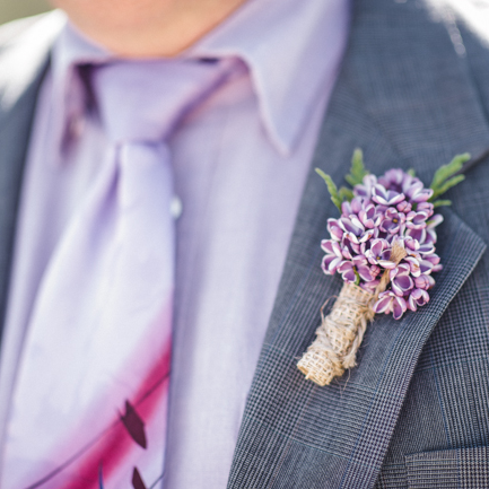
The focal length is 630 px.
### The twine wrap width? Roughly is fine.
2cm

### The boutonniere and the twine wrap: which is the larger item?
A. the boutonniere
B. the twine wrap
A

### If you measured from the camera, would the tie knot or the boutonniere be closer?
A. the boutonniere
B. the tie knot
A

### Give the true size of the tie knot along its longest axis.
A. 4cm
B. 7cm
B

